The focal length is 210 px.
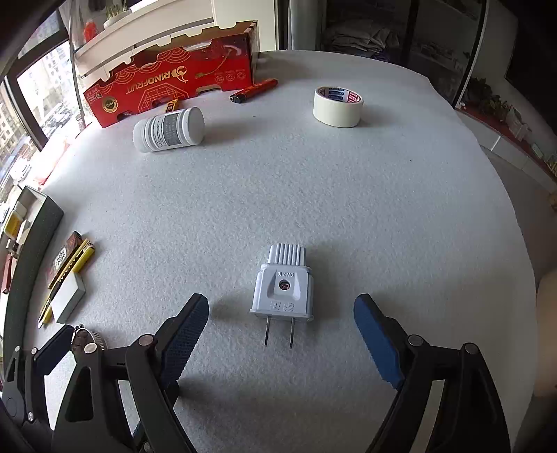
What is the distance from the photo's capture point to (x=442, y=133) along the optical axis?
0.206 m

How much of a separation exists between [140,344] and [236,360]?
0.058 metres

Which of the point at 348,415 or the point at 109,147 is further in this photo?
the point at 109,147

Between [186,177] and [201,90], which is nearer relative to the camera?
[186,177]

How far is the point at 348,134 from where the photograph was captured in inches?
7.51

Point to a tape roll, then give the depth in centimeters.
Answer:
[338, 106], 17.4 centimeters

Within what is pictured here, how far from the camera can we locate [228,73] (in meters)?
0.225

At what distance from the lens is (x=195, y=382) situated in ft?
0.322

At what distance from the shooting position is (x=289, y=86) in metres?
0.248

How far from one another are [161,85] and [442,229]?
1.259ft

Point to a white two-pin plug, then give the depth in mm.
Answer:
(284, 289), 109 mm

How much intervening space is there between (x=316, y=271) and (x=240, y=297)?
4.8 cm

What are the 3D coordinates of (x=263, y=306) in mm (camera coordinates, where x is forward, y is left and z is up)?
(102, 9, -34)

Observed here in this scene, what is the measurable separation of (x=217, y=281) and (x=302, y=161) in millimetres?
117

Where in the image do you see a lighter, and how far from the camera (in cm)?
[254,91], 23.0 cm

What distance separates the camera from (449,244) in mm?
133

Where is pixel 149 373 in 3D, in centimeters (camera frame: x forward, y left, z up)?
(5.2, 4.4, -4.5)

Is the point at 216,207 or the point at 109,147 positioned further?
the point at 109,147

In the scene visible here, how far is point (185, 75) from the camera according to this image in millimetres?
213

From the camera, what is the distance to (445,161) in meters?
0.178
